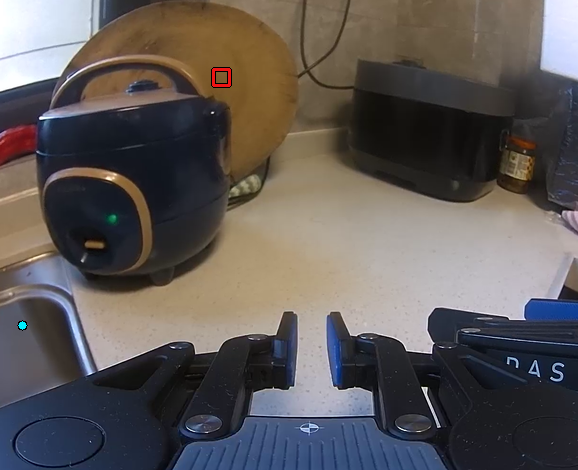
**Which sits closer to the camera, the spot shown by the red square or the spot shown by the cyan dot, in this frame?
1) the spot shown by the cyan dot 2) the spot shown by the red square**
1)

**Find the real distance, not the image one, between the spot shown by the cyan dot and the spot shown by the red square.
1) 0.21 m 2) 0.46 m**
2)

